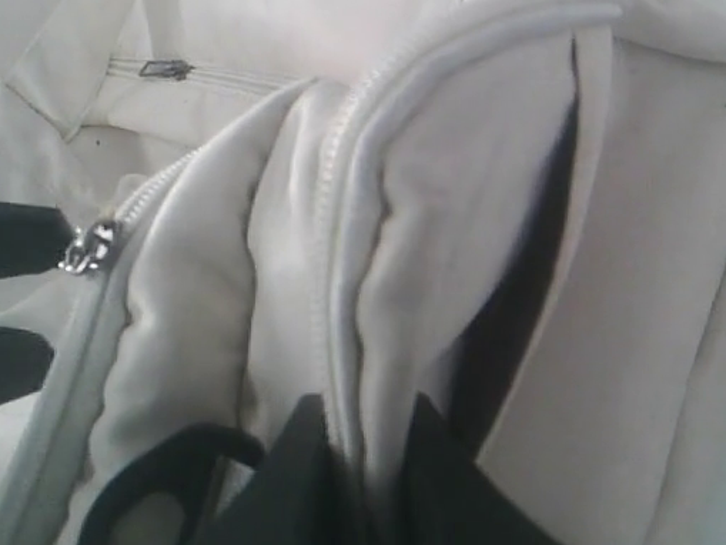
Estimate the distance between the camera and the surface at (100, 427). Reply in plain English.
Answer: The photo places the surface at (100, 427) at a depth of 136 mm.
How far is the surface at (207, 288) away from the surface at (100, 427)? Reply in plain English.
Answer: The surface at (207, 288) and the surface at (100, 427) sit about 33 mm from each other.
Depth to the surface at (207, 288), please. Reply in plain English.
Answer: The surface at (207, 288) appears at a camera distance of 142 mm.
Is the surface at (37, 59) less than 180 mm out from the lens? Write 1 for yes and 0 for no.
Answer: 0
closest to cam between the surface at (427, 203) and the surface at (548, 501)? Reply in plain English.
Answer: Comparing how far the surface at (427, 203) and the surface at (548, 501) are from the camera, the nearer is the surface at (427, 203).
